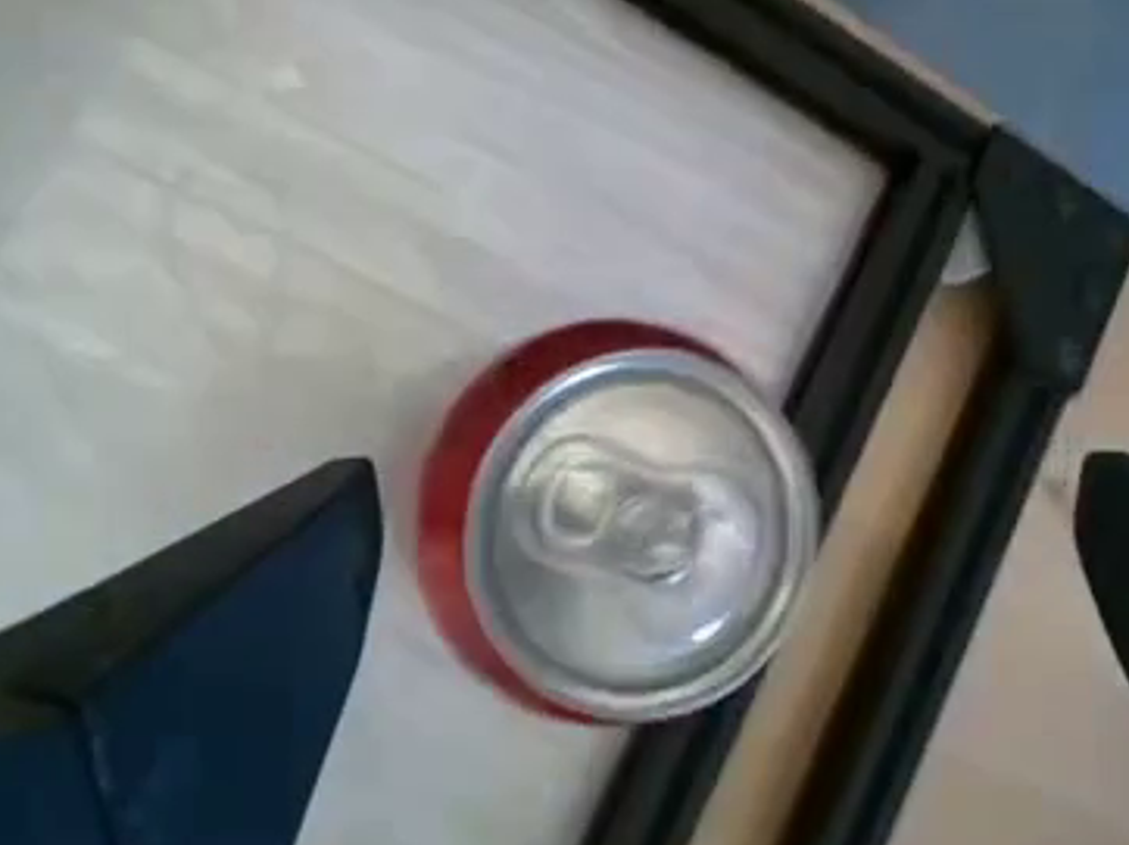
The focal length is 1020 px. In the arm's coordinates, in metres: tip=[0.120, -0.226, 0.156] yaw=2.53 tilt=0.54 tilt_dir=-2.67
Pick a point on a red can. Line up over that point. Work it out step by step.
Red can: at (619, 528)
Going straight down, the gripper lands at: (603, 499)
Gap right in the image ~ 0.003 m
Gap up in the image ~ -0.005 m
Image right, in the arm's axes = (cos(yaw), sin(yaw)) = (cos(2.53), sin(2.53)) = (-0.819, 0.574)
Image up, in the arm's axes = (-sin(yaw), cos(yaw)) = (-0.574, -0.819)
Move = gap right * image right + gap up * image up = 0.003 * (-0.819, 0.574) + (-0.005) * (-0.574, -0.819) = (0.000, 0.006) m
Goal = tip + move = (0.120, -0.226) + (0.000, 0.006) = (0.120, -0.220) m
Distance to move = sqrt(0.000**2 + 0.006**2) = 0.006 m
Lined up before the move (within 0.02 m)? 0.006 < 0.02, so yes
